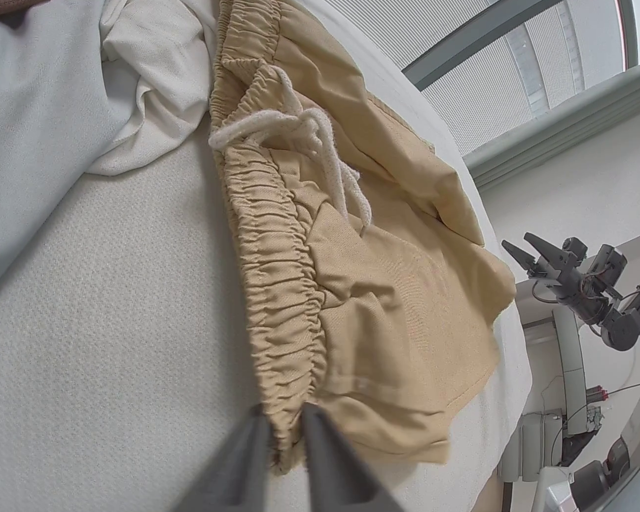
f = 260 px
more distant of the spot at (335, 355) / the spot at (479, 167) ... spot at (479, 167)
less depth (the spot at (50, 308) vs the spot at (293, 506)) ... spot at (50, 308)
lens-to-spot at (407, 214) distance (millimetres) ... 255
